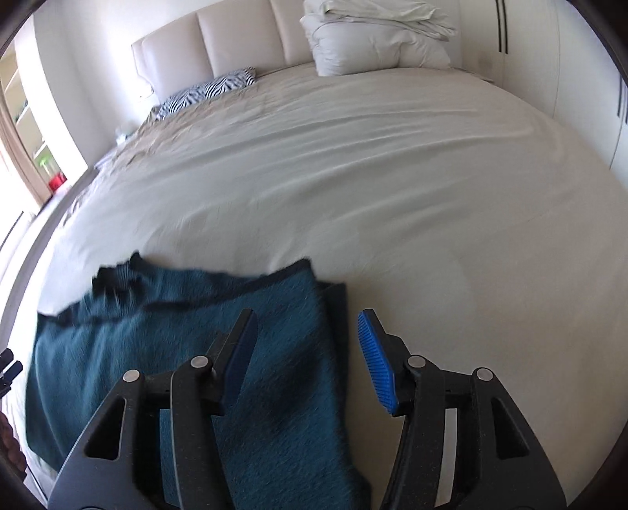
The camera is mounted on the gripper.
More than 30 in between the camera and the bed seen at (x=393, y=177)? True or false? false
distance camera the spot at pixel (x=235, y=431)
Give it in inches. 5.4
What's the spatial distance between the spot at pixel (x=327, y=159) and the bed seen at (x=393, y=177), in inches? 5.0
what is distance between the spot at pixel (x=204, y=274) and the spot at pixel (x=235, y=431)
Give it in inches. 6.2
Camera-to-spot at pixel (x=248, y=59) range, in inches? 45.6
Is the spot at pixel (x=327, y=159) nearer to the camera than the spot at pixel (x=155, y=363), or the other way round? spot at pixel (x=155, y=363)
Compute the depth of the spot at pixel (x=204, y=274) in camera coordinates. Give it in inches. 9.5
